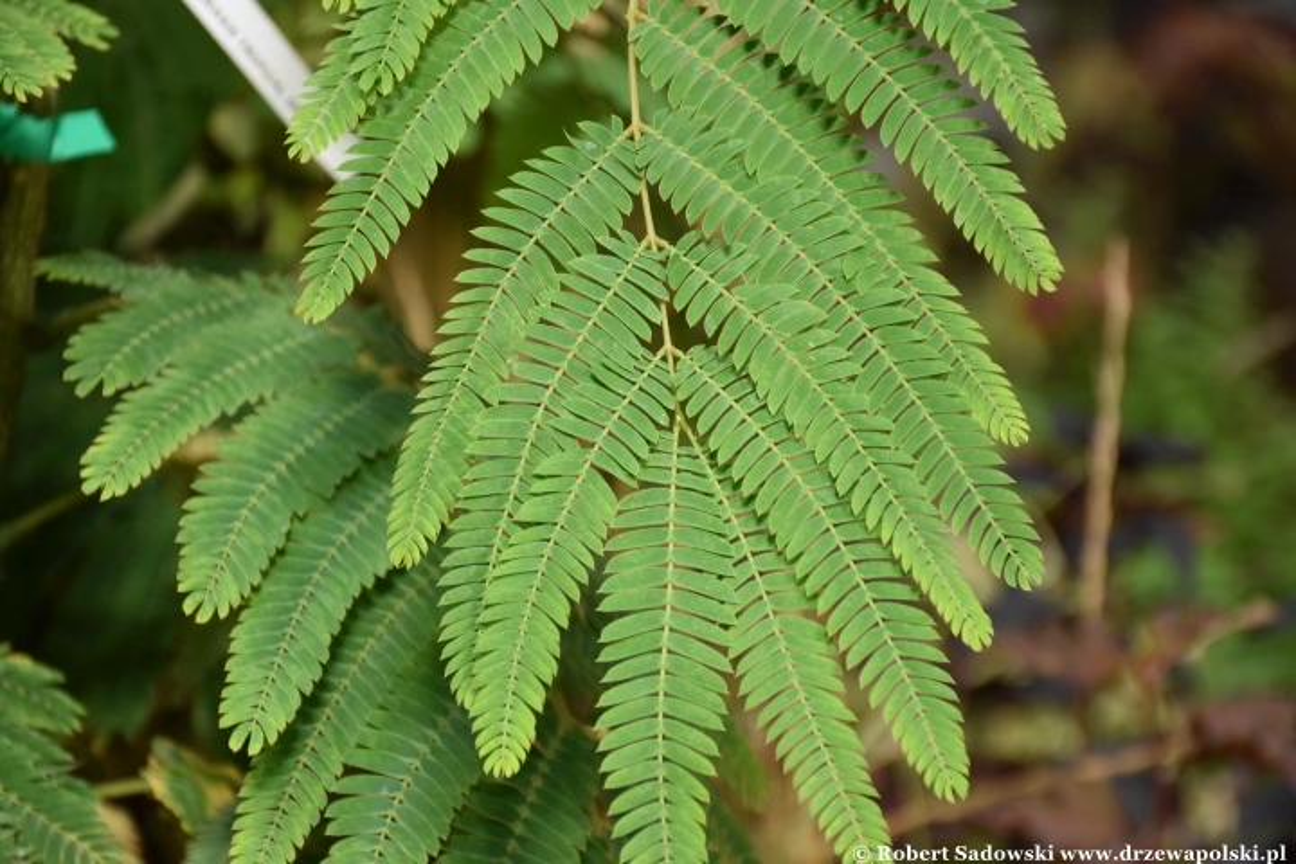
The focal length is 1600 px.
- Does a 2 cm opening suffice to grasp the brown stem in background at (1104, 434) across its width?
- yep
- How wide is the green leaflet at (535, 431) where the fingers would close on it in cm?
- 1.9 cm
- Measure the brown stem in background at (1104, 434) for me, longest side. In cm, please.
- 13.5 cm
- What's the physical length of the green leaflet at (535, 431) in cm?
- 9.2 cm
- So which is further, the brown stem in background at (1104, 434) or the green leaflet at (535, 431)?
- the brown stem in background
